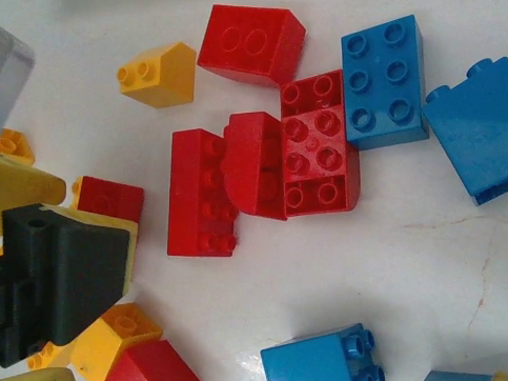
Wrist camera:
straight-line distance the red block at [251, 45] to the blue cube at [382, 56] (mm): 67
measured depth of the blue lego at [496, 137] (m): 0.140
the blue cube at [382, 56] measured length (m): 0.050
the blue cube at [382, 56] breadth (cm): 3.2
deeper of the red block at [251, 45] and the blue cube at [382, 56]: red block
